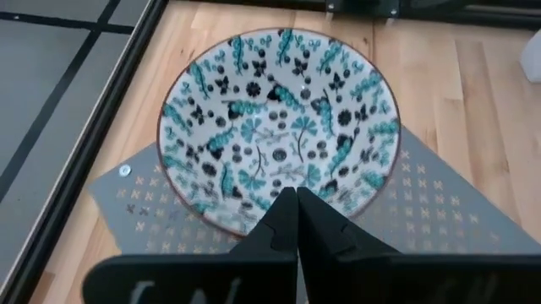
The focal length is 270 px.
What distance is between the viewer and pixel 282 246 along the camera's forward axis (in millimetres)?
62

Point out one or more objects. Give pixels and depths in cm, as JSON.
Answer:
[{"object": "teal bowl", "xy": [279, 127], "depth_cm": 18.0}]

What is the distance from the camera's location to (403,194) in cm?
20.3

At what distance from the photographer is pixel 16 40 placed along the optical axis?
172.3 cm

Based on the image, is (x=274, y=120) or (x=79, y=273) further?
(x=79, y=273)

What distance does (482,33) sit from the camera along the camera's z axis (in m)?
0.47

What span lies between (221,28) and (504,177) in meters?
0.49

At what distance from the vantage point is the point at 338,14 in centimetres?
49.5

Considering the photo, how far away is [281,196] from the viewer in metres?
0.10

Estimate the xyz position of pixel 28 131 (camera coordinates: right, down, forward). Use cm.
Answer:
(-129.9, -12.5, 143.8)

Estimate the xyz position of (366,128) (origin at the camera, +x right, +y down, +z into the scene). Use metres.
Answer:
(0.051, -0.014, 0.149)

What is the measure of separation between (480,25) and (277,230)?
59.8cm

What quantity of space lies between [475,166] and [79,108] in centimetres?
175.5

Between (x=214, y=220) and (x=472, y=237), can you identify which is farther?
(x=472, y=237)

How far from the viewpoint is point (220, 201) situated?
0.14m

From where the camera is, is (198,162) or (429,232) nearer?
(198,162)

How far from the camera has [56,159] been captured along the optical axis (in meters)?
1.36

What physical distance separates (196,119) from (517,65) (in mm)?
539
